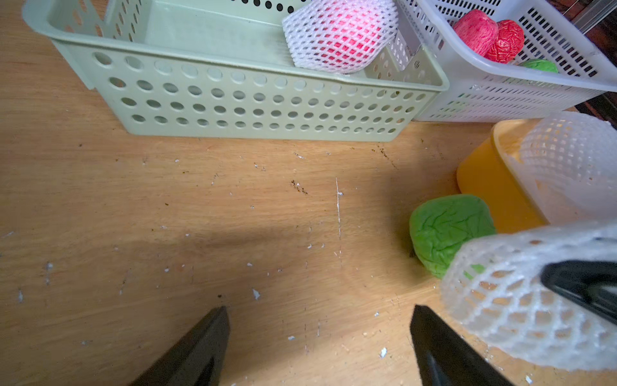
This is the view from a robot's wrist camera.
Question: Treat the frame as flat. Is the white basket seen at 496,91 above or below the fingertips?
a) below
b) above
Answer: b

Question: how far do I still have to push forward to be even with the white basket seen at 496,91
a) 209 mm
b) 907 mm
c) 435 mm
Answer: a

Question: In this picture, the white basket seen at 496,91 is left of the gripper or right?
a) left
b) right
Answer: b

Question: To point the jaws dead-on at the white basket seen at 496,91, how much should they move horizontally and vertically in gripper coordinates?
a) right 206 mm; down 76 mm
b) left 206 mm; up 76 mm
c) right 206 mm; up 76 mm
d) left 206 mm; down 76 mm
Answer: c

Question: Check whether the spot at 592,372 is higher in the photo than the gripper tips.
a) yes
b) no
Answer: b

